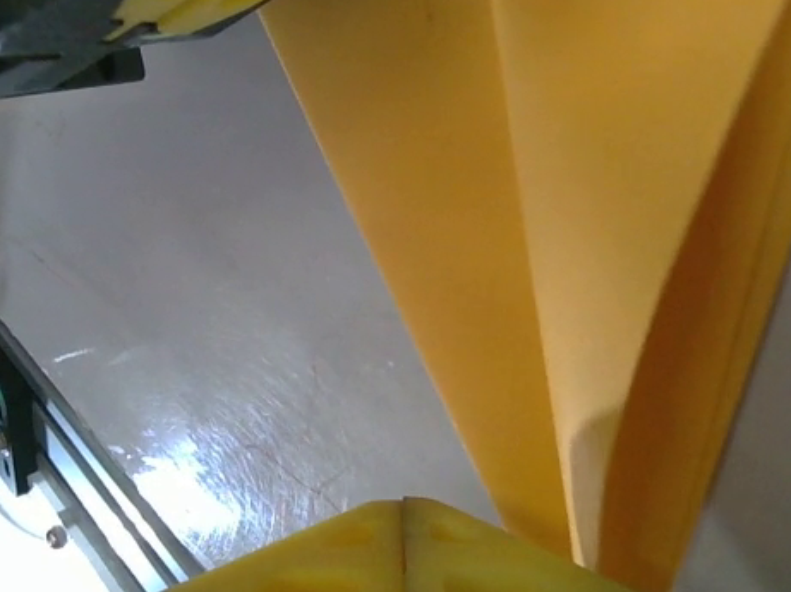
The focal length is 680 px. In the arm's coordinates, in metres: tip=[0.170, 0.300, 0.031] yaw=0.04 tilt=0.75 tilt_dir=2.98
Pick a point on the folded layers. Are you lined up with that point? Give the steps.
Folded layers: at (621, 139)
Spot straight below the gripper: (499, 466)
Offset right in the image ≈ 0.016 m
Offset up in the image ≈ 0.054 m
Image right, in the arm's axes = (cos(yaw), sin(yaw)) = (cos(0.04), sin(0.04)) = (0.999, 0.040)
Image up, in the arm's axes = (-sin(yaw), cos(yaw)) = (-0.040, 0.999)
Move = offset right · image right + offset up · image up = 0.016 · (0.999, 0.040) + 0.054 · (-0.040, 0.999) = (0.014, 0.055) m
New position = tip + move = (0.170, 0.300) + (0.014, 0.055) = (0.184, 0.355) m
Distance to move = √(0.014² + 0.055²) = 0.057 m
Lined up (within 0.02 m)? 0.057 ≥ 0.02, so no
